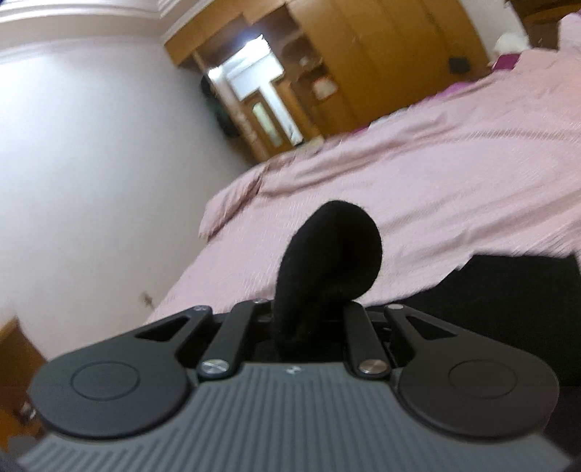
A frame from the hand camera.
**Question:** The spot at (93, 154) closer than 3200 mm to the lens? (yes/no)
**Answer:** yes

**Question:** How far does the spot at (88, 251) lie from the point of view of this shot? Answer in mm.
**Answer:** 1365

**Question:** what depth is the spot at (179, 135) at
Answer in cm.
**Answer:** 238.0

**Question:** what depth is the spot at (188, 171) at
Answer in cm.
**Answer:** 237.7

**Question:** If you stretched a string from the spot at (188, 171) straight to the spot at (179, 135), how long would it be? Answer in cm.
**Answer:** 39.5

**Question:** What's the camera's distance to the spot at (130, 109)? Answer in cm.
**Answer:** 190.7

